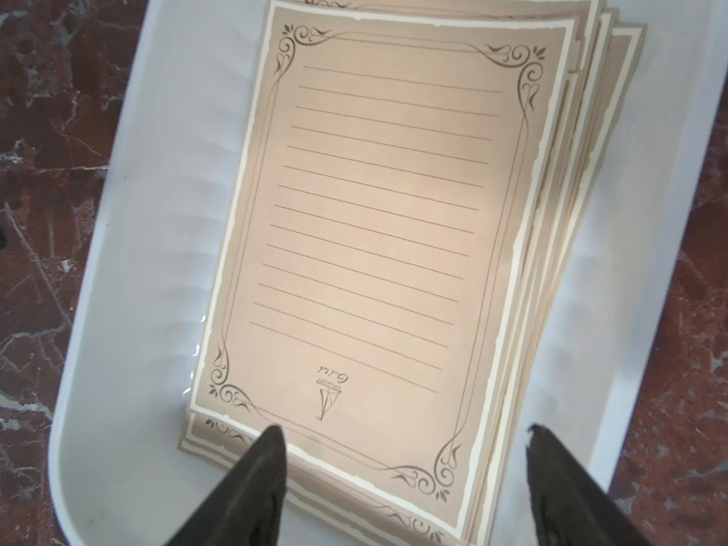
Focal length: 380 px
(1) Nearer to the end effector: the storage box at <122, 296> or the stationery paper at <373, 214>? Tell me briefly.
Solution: The stationery paper sits closer.
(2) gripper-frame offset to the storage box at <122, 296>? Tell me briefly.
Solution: Shift 15.6 cm left, 3.7 cm down and 10.7 cm forward.
